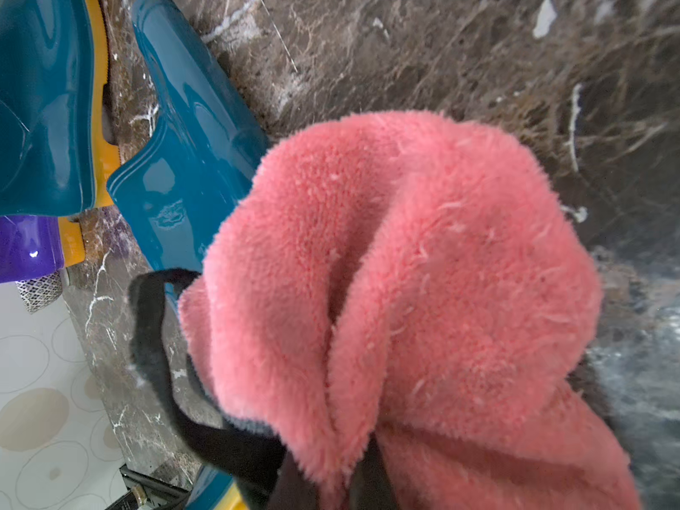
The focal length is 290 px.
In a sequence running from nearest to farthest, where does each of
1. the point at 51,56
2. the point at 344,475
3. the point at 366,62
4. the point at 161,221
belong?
the point at 344,475 → the point at 366,62 → the point at 161,221 → the point at 51,56

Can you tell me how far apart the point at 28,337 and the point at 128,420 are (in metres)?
0.308

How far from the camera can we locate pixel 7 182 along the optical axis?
0.828 ft

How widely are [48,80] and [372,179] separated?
356 millimetres

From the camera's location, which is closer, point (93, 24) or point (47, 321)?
point (93, 24)

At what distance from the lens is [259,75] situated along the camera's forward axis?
17.9cm

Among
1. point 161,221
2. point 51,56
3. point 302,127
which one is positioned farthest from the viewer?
point 51,56

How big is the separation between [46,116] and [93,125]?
3.4 centimetres

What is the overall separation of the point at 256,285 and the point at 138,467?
71.6 cm

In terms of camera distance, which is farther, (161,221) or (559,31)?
(161,221)

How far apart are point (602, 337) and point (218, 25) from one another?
0.870 feet

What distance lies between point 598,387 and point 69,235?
2.003 feet

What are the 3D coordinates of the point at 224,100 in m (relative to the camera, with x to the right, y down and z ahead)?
(-0.071, -0.088, 0.173)

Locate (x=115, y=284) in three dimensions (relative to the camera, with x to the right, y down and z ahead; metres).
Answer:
(-0.324, 0.040, 0.404)

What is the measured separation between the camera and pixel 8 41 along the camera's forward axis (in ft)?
0.794

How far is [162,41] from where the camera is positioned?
17.6 cm

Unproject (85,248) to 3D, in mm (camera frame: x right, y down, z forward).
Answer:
(-408, -10, 447)

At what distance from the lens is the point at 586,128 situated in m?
0.103

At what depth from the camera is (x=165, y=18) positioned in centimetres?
17.5

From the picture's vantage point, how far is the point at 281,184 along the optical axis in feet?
0.256

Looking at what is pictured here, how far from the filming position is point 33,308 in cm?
49.6

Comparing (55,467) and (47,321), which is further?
(47,321)

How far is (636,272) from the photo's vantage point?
0.105 meters
